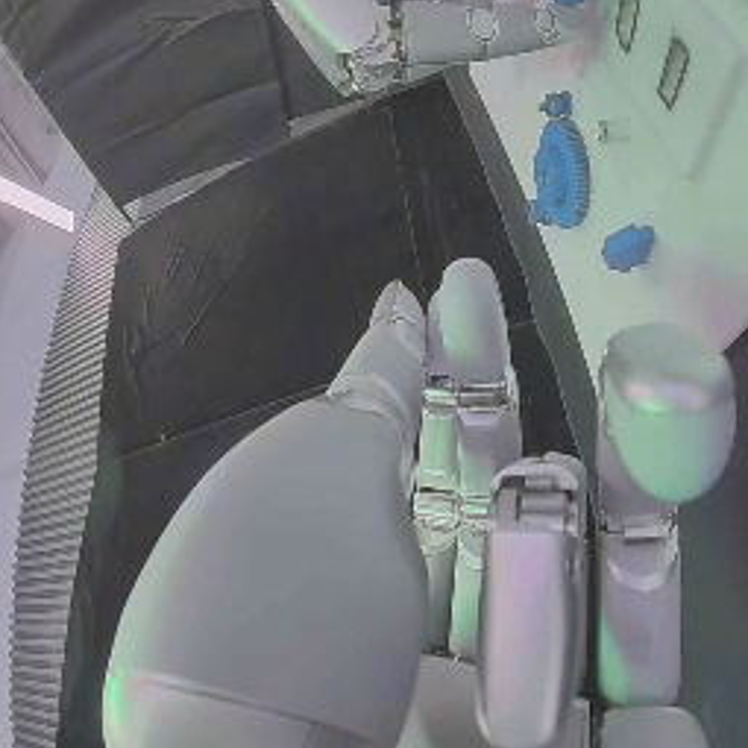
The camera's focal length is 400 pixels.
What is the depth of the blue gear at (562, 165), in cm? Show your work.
Actual size ≈ 5.6 cm
Edges: (559, 224), (565, 121)
Size in the image = sqrt((565 - 559)^2 + (224 - 121)^2) = 103 px
Depth = focal length * actual size / size in the image = 400 * 5.6 / 103 = 21.7 cm
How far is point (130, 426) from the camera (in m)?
1.057
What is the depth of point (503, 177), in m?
0.362
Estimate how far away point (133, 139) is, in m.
1.110
